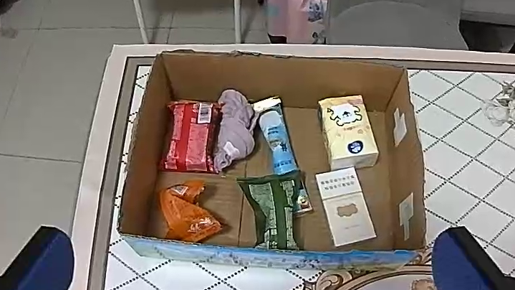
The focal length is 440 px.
1. In this frame rotated by 180 degrees, is the orange packet near (188, 212) to the left or right of the blue tube?
right
2. If you faced the camera, which of your ears, right or left, would be nearer to the cardboard box near (405, 115)?
left
3. Should a rope on the cardboard box near (405, 115) be pulled rightwards to centre it in the frame?
no
